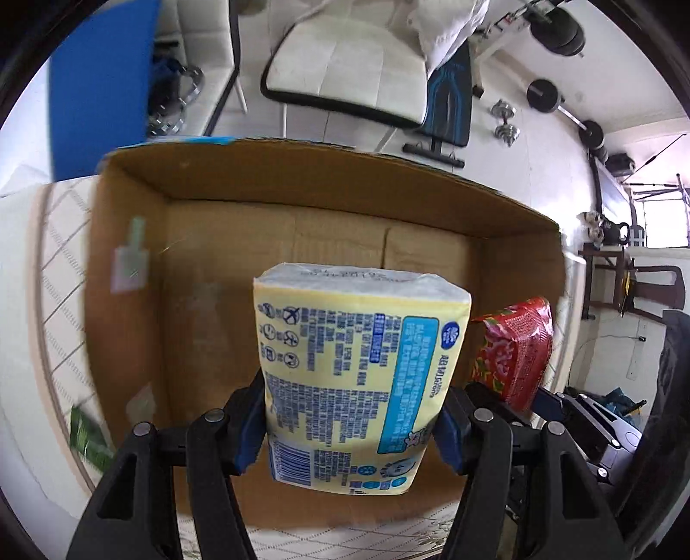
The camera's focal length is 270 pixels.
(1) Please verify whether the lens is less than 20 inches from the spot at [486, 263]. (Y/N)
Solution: Y.
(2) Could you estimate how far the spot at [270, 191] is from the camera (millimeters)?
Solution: It's about 177 millimeters away.
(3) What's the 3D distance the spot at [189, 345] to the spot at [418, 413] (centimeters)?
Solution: The distance is about 20.7 centimeters.
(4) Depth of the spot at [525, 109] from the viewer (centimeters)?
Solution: That's 114.6 centimeters.
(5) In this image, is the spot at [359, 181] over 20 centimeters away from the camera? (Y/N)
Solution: N.
